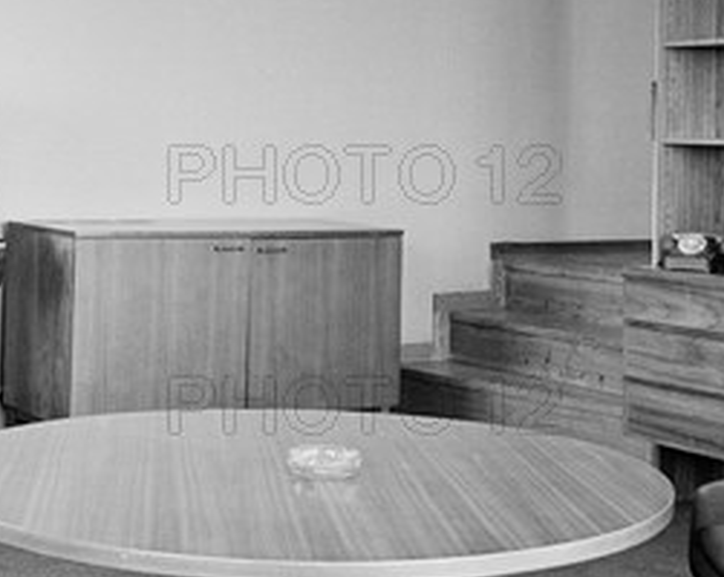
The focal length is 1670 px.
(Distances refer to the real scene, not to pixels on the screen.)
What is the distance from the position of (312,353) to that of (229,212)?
0.82m

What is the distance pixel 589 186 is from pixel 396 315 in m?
1.55

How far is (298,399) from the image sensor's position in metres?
5.81

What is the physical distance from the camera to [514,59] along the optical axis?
6.95m

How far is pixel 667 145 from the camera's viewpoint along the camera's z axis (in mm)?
5215

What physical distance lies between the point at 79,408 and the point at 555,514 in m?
3.11

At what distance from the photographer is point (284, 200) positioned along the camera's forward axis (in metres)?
6.47

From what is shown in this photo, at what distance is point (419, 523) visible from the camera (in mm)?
2516

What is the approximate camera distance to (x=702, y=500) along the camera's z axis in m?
2.98

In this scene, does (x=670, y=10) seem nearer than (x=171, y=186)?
Yes

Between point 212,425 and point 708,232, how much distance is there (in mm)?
2479

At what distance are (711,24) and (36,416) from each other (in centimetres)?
256

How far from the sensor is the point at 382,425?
132 inches

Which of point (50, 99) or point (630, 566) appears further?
point (50, 99)

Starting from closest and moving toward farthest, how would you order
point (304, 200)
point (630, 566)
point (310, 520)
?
point (310, 520)
point (630, 566)
point (304, 200)

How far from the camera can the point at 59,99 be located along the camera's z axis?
595cm

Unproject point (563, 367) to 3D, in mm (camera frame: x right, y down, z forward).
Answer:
(698, 273, 5786)

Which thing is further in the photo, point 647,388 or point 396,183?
point 396,183

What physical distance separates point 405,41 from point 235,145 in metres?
0.86

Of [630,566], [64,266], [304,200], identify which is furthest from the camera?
[304,200]

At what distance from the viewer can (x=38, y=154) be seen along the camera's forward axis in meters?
5.93

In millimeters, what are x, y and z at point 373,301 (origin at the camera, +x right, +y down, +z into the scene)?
(42, 44, 5941)

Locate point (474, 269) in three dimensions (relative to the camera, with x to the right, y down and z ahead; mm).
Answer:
(466, -78, 6925)
